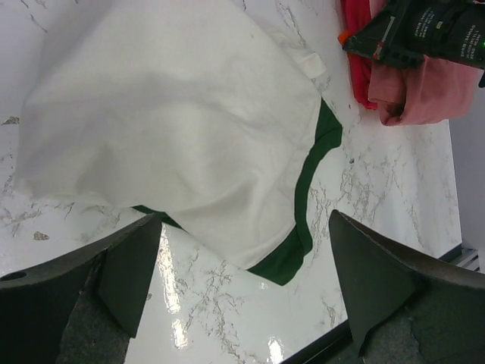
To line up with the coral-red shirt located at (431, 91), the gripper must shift right.
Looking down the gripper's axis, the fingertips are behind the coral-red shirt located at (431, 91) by 0.270 m.
